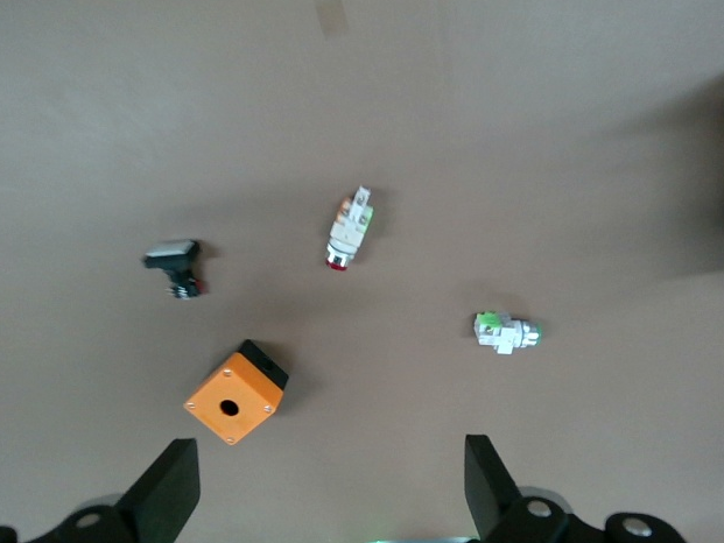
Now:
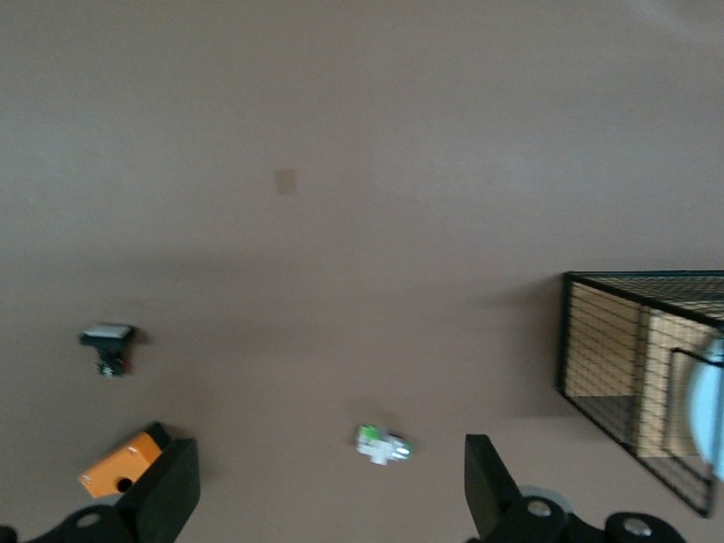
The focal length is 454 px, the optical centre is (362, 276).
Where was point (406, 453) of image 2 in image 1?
[535, 338]
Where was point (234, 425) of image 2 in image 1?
[330, 332]
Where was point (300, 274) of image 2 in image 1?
[373, 139]
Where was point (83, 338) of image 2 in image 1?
[146, 261]
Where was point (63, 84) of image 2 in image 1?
out of view
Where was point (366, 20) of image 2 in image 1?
out of view
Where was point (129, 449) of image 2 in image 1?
[225, 371]
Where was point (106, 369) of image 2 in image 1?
[181, 291]
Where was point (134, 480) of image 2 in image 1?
[237, 402]
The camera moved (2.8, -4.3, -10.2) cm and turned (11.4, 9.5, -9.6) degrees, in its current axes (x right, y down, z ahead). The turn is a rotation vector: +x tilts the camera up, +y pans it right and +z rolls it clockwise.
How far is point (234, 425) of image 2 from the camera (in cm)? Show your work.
In image 1: (330, 332)
Lens distortion: small
With the camera's turn undone = (330, 332) rotated by (-11.4, -9.5, 9.6) degrees = (232, 417)
Parallax in y = 417 - 425 = -8 px, too small to triangulate
Estimated depth ≈ 58.1 cm
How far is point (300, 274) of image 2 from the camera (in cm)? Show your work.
In image 1: (373, 139)
Lens distortion: small
With the camera's turn undone = (373, 139) rotated by (-11.4, -9.5, 9.6) degrees = (313, 230)
Parallax in y = 230 - 274 = -44 px
Pixels from centre = 230 - 276 = -46 px
Depth = (focal length * move down - pixels from centre * move ahead) / parallax = (454 * (-4.3) - (-46) * (-10.2)) / (-44) = (-1952.2 - 469.2) / (-44) = -2421.4 / (-44) = 55.0 cm
